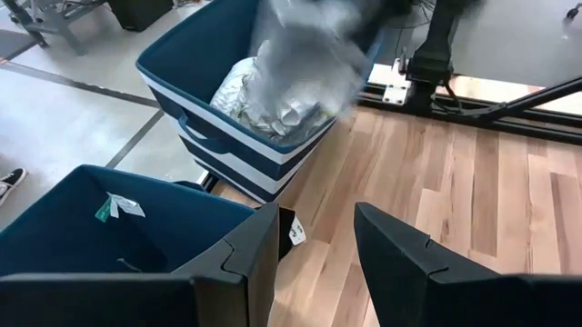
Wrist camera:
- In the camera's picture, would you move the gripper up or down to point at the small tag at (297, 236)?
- down
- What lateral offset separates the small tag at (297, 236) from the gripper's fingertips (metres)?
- left 0.003 meters
